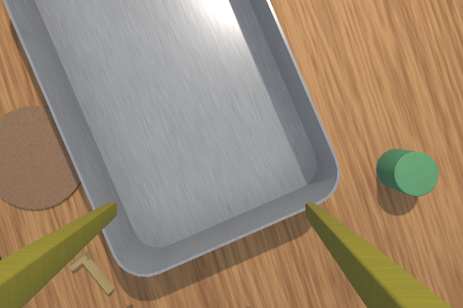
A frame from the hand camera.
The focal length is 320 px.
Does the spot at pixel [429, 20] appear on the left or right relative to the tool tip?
right
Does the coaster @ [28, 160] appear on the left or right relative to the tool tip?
left
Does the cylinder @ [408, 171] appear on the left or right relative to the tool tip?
right
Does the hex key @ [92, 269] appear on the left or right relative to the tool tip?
left
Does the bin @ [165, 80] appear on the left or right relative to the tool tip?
left
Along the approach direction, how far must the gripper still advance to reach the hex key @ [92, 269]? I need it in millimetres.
approx. 141 mm
